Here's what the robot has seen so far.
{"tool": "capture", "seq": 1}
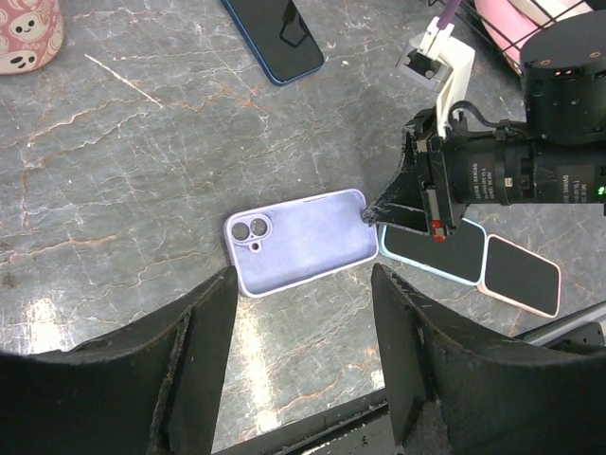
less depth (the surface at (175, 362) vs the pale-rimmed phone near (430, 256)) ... The surface at (175, 362)
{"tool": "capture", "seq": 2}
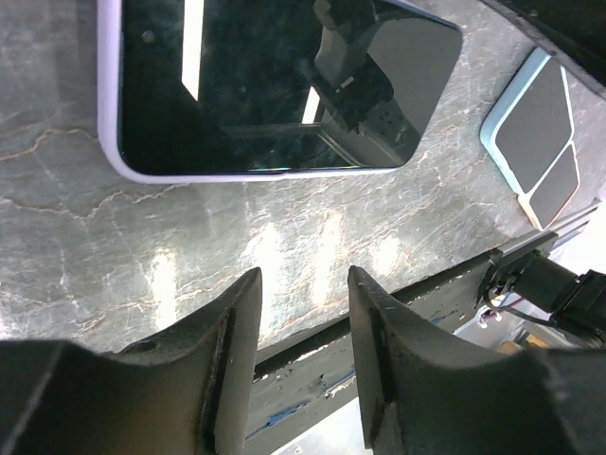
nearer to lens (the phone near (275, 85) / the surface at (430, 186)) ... The phone near (275, 85)
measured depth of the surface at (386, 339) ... 0.080 metres
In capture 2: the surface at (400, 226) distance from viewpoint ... 0.263 metres
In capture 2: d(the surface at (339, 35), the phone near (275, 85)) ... 0.032 metres
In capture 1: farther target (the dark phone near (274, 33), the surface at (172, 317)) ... The dark phone near (274, 33)
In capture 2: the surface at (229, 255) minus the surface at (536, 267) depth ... -0.300 metres
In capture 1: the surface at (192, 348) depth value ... 0.093 metres
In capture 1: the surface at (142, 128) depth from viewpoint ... 0.309 metres
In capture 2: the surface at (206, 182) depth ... 0.148 metres
